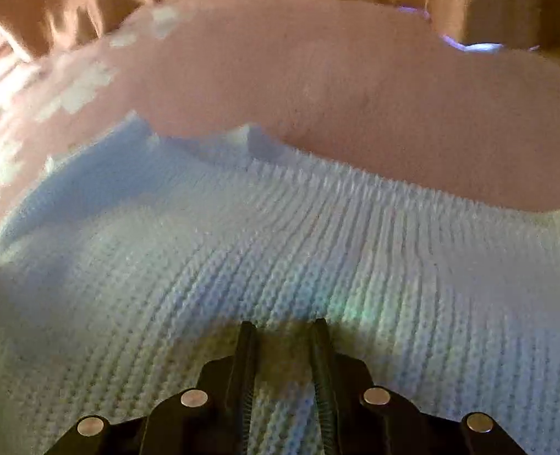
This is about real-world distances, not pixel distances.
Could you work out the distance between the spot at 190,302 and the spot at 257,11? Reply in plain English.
The straight-line distance between the spot at 190,302 and the spot at 257,11 is 0.355 m.
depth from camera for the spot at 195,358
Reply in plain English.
The spot at 195,358 lies at roughly 0.118 m from the camera.
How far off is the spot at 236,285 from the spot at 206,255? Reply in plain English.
A string stretched from the spot at 206,255 to the spot at 236,285 would measure 0.021 m.
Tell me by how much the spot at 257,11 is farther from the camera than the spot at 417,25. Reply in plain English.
The spot at 257,11 is more remote from the camera than the spot at 417,25 by 0.049 m.
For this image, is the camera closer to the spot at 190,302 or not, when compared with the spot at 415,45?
Yes
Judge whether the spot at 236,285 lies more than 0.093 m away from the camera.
Yes
